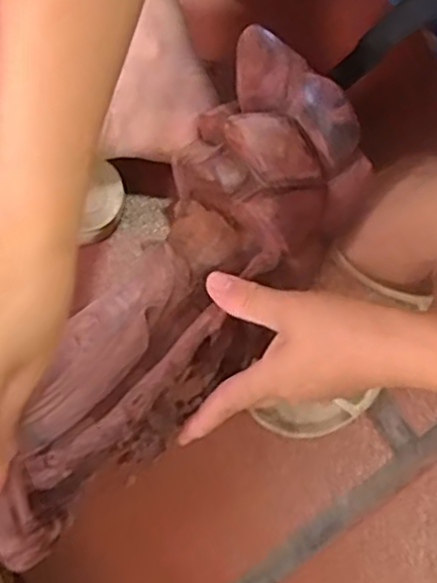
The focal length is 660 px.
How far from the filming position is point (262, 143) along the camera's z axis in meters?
0.402

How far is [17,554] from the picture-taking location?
1.292 ft

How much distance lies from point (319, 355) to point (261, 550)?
0.217m

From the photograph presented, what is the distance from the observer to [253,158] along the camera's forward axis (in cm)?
40.6

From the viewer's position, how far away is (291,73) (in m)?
0.404

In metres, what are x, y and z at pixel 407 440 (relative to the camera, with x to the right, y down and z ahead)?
(0.139, 0.103, 0.556)

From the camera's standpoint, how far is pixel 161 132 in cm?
45.6

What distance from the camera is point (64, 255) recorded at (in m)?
0.340

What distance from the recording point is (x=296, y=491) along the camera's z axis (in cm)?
54.9

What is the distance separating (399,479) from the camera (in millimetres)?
557

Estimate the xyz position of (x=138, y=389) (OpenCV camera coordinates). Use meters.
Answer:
(-0.047, 0.051, 0.399)

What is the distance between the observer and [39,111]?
30.9 centimetres

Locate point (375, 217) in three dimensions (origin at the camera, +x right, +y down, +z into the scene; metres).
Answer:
(0.107, -0.055, 0.469)
